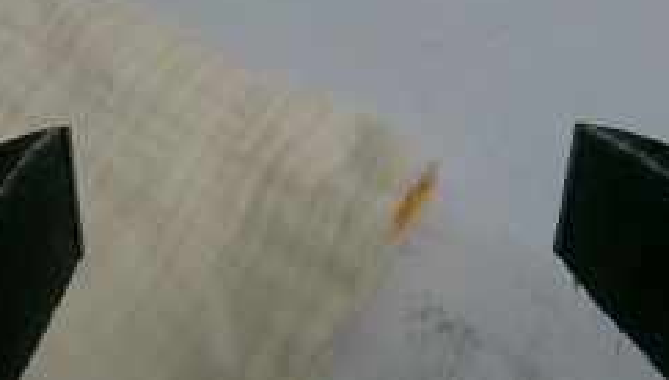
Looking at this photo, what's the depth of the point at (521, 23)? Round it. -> About 22 centimetres
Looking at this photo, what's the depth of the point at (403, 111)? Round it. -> About 20 centimetres
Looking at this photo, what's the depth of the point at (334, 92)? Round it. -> About 20 centimetres
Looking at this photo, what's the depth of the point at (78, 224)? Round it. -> About 10 centimetres
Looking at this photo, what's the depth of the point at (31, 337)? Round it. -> About 8 centimetres
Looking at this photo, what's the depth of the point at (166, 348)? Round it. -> About 15 centimetres
